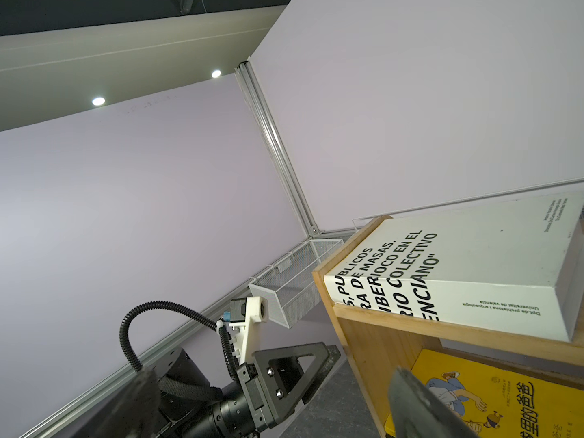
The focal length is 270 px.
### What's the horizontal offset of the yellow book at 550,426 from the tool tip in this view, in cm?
31.4 right

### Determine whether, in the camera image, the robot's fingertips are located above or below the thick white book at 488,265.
Below.

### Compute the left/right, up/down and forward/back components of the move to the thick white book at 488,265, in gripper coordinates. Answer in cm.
18.2 right, 4.0 down, 12.7 forward

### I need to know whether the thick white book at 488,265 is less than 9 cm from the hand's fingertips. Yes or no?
No.

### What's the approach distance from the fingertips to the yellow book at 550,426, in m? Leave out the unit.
0.115

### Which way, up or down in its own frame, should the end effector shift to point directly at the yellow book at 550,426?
down

